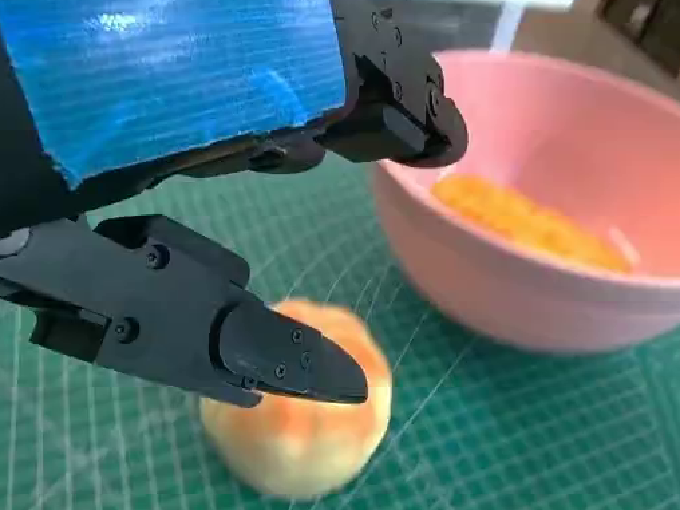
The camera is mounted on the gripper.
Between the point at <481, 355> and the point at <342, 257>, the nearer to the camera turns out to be the point at <481, 355>.
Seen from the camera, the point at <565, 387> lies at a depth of 25.9 centimeters.
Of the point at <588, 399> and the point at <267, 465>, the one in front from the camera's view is the point at <267, 465>.
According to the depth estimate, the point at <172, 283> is 9.0 centimeters from the camera.
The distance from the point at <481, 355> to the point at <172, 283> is 21.0 centimeters.
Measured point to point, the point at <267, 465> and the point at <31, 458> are 9.5 centimeters apart.
